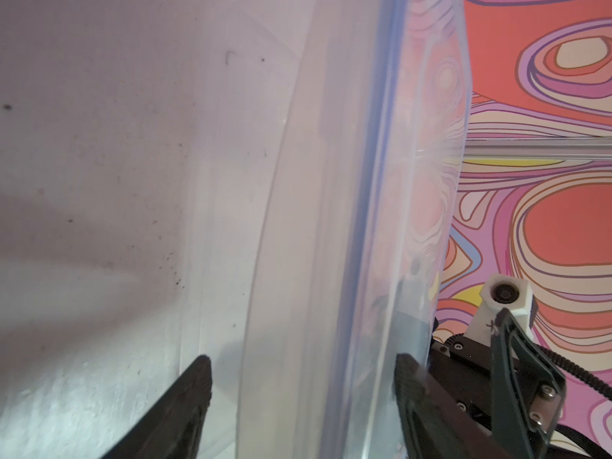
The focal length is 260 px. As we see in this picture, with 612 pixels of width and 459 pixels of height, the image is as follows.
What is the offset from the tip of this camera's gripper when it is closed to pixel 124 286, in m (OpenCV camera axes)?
(-0.068, -0.029, 0.002)

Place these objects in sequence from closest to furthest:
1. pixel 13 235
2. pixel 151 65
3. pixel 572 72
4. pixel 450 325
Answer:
pixel 13 235, pixel 151 65, pixel 572 72, pixel 450 325

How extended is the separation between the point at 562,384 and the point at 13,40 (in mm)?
317

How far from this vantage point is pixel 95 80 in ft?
0.263

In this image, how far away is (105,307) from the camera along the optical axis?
9.3cm

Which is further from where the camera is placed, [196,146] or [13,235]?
[196,146]

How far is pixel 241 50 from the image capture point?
0.122 meters

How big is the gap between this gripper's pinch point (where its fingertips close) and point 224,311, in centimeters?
6.2

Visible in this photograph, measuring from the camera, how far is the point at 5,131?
0.220 feet

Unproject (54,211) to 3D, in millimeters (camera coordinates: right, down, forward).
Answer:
(-78, -5, 78)

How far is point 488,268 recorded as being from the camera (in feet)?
1.960

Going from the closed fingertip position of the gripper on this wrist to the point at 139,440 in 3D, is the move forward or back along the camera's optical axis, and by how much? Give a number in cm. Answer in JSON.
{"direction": "back", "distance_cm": 3.7}

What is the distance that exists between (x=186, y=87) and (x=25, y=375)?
10.7 cm

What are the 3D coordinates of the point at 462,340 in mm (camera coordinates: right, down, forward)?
(145, 96, 241)

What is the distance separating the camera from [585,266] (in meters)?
0.513

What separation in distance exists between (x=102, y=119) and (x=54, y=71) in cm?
1.5

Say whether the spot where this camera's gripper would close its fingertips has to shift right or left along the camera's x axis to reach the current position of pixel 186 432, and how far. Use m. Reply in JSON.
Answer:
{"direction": "left", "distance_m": 0.036}

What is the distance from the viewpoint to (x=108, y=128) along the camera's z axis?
85 millimetres

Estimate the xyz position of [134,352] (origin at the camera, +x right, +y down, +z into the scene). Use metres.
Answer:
(-0.070, 0.047, 0.105)

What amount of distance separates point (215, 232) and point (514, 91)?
554 millimetres

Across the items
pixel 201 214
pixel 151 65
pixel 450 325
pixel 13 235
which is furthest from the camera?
pixel 450 325

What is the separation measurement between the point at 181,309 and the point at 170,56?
0.100 m

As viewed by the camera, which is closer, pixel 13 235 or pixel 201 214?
pixel 13 235

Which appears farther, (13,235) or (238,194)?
(238,194)

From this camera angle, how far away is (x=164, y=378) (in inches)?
4.61

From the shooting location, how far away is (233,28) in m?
0.116

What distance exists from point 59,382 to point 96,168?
0.069 m
